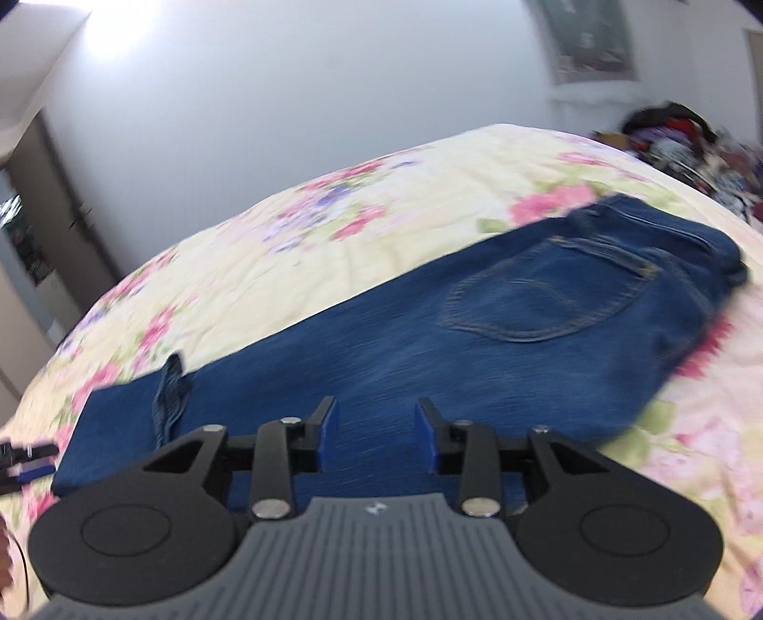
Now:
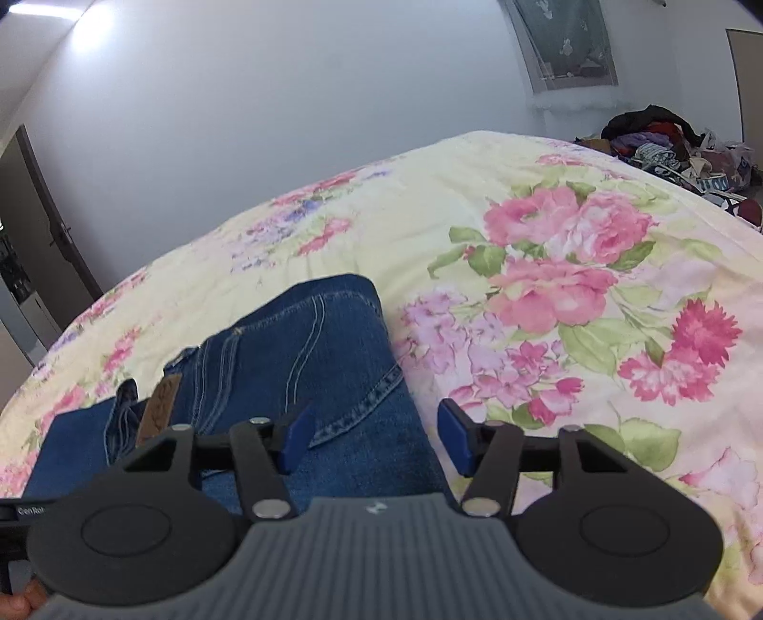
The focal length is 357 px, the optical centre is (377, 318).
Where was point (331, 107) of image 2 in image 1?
[354, 94]
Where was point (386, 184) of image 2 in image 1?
[415, 174]
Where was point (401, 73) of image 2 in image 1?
[423, 62]
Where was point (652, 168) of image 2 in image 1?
[668, 164]
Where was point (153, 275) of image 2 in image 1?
[182, 255]
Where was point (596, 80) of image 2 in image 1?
[615, 74]
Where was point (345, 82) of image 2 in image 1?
[368, 70]
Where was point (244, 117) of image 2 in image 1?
[268, 102]
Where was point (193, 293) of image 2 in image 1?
[228, 273]
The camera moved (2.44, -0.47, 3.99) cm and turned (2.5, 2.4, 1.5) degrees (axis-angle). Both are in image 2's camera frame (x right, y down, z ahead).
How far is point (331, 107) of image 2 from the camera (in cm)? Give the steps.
Same point in image 1: (354, 94)
Lens distortion: too large to triangulate
Depth ≈ 174.3 cm
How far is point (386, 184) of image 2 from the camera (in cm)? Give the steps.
Same point in image 1: (415, 174)
Lens distortion: too large to triangulate
Depth ≈ 69.5 cm
